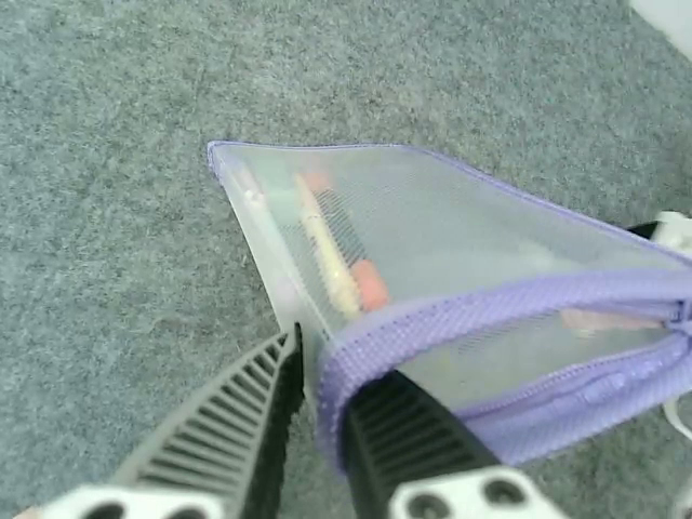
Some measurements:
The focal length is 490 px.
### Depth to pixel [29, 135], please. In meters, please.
Looks like 0.251 meters.

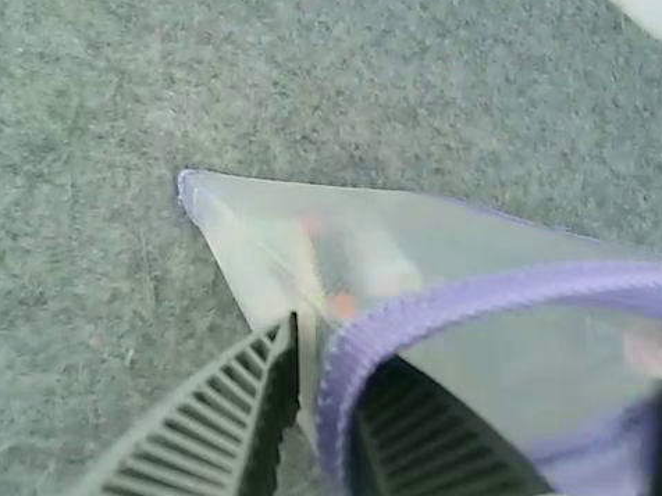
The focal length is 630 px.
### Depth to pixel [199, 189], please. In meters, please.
Looks like 0.285 meters.

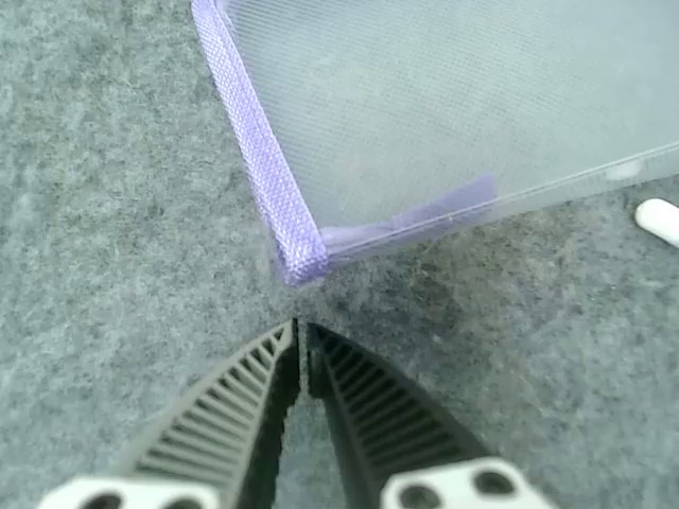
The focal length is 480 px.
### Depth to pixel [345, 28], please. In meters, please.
Looks like 0.189 meters.

